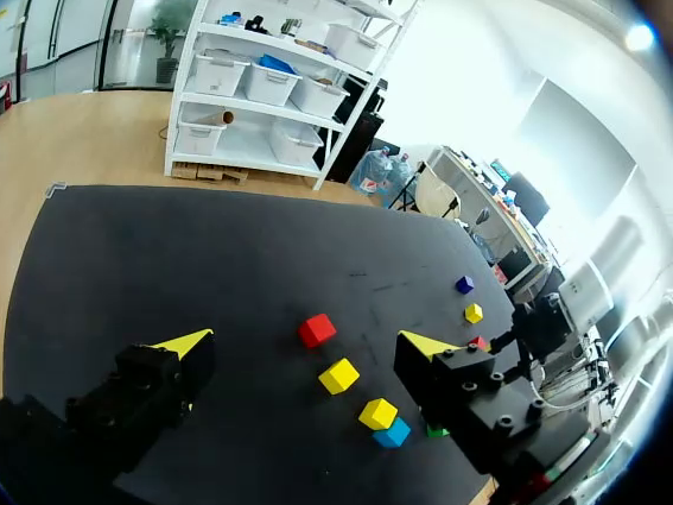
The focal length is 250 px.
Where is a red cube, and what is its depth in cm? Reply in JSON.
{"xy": [318, 329], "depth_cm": 28.2}
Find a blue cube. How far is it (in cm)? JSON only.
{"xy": [389, 439], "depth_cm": 21.4}
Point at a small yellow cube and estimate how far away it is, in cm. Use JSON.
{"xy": [474, 314], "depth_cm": 44.3}
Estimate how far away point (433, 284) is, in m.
0.492
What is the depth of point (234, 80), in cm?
108.3
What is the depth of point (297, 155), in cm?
163.2
